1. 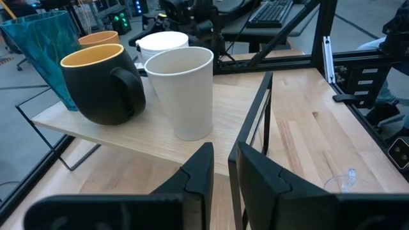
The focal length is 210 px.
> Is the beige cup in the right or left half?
left
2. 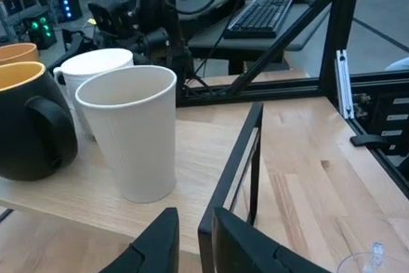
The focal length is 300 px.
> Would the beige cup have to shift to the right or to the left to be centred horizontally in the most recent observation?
right
